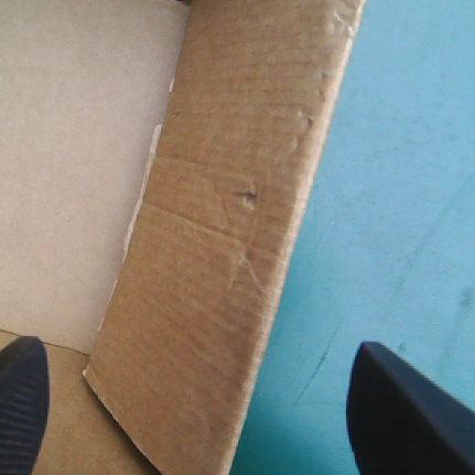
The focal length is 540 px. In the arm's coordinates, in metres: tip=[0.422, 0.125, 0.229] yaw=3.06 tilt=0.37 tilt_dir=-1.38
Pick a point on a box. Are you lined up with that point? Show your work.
Box: at (1, 117)
Where the gripper would land: (210, 343)
Offset right in the picture ≈ -0.110 m
Offset up in the picture ≈ 0.086 m
Picture right, in the arm's axes = (cos(yaw), sin(yaw)) = (cos(3.06), sin(3.06)) = (-0.997, 0.082)
Picture up, in the arm's axes = (-sin(yaw), cos(yaw)) = (-0.082, -0.997)
Move = offset right × picture right + offset up × picture up = -0.110 × (-0.997, 0.082) + 0.086 × (-0.082, -0.997) = (0.103, -0.095) m
Goal = tip + move = (0.422, 0.125) + (0.103, -0.095) = (0.525, 0.030) m
Distance to move = √(0.103² + (-0.095)²) = 0.140 m
Lined up (within 0.02 m)? 0.140 ≥ 0.02, so no
